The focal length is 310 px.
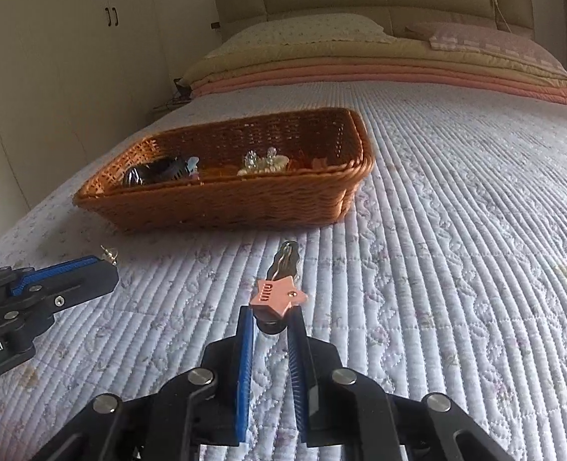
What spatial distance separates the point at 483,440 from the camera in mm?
47

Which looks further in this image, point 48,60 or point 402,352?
point 48,60

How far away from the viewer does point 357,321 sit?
180mm

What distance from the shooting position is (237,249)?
0.254 meters

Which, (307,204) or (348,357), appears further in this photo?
(307,204)

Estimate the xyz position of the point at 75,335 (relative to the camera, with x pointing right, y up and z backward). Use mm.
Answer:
(-161, -79, -189)

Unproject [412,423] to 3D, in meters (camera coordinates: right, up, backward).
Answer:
(0.033, -0.048, -0.062)

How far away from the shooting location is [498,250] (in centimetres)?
20.9

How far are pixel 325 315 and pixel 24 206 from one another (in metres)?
1.329

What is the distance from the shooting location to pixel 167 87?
188.4 cm

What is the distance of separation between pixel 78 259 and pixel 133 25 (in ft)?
6.524

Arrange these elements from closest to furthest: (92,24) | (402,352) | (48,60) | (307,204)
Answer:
(402,352)
(307,204)
(48,60)
(92,24)

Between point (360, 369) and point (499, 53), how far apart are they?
1311mm

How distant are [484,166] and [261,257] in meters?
0.315

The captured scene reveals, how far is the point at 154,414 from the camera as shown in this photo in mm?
58

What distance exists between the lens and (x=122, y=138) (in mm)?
1524

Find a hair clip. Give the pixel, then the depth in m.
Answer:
[279, 289], 0.127 m

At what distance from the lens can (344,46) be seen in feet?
3.207
